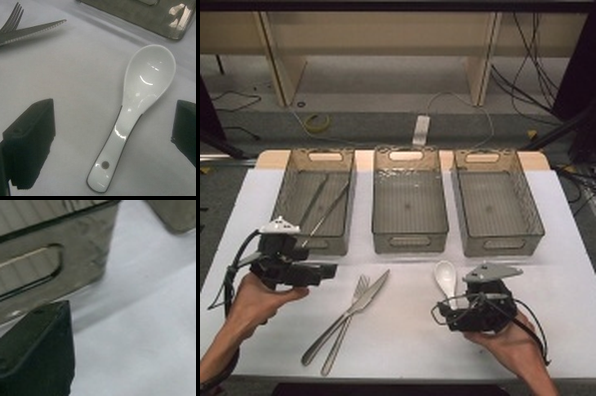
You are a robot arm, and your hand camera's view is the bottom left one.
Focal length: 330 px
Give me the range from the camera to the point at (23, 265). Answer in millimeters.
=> about 214 mm
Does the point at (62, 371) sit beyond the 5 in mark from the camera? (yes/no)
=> no
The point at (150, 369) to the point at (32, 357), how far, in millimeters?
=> about 126 mm
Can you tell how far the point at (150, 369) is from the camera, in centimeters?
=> about 19.1 cm
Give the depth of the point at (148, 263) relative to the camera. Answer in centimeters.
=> about 22.4 cm
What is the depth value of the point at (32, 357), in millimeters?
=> about 77 mm
